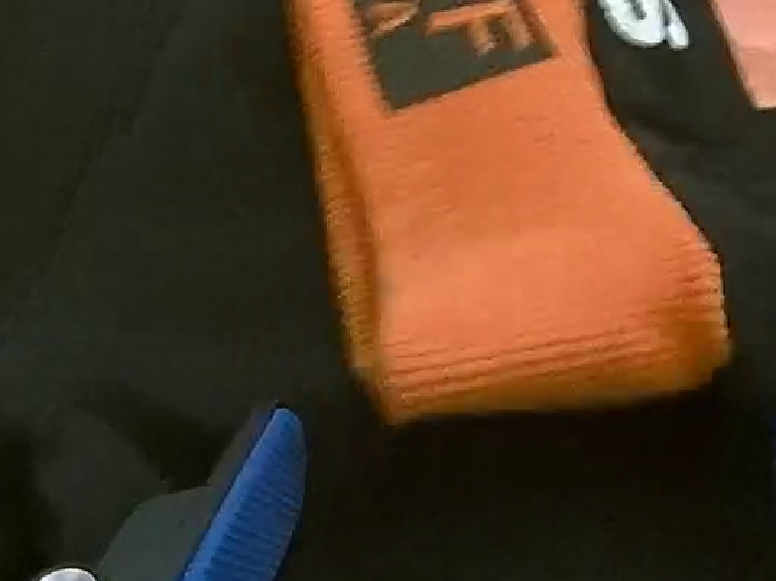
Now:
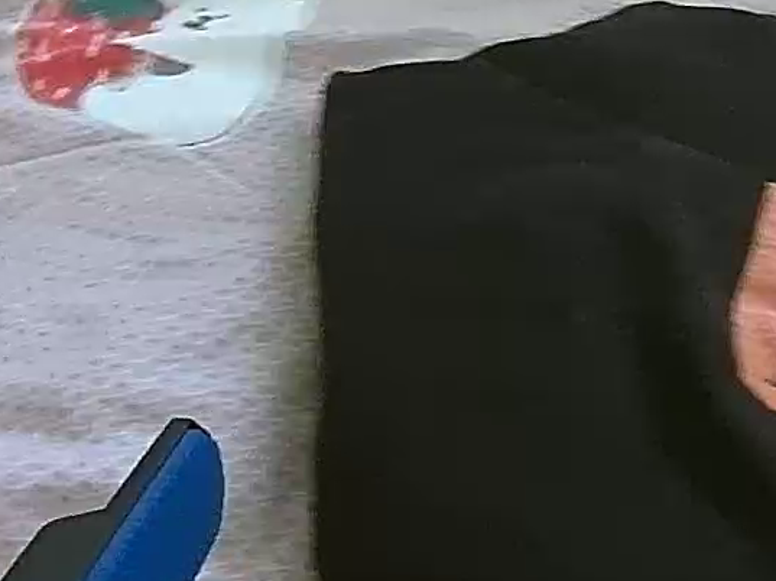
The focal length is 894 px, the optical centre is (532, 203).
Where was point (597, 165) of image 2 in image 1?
out of view
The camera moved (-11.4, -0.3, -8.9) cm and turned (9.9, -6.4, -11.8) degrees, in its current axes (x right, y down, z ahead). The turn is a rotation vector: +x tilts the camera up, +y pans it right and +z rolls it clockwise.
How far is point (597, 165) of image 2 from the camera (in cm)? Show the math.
In image 1: out of view, so can't triangulate
Depth by eye ~ 23.4 cm
